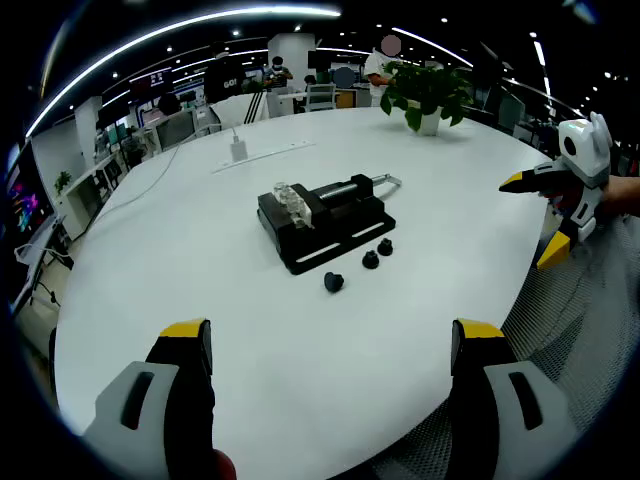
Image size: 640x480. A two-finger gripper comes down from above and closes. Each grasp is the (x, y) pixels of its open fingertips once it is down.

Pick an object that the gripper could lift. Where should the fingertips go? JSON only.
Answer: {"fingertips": [[379, 235], [391, 263]]}

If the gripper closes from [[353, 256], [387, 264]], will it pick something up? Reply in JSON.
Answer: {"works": true}

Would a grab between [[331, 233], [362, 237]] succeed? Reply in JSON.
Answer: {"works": false, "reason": "misses"}

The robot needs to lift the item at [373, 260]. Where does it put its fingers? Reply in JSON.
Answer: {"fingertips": [[352, 259], [387, 265]]}

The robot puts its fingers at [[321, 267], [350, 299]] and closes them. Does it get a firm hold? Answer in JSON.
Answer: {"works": true}

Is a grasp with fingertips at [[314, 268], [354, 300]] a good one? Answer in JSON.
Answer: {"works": true}

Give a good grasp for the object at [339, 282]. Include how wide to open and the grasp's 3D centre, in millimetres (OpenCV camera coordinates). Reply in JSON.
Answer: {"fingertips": [[313, 284], [355, 283]], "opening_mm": 41, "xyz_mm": [7, 50, 202]}

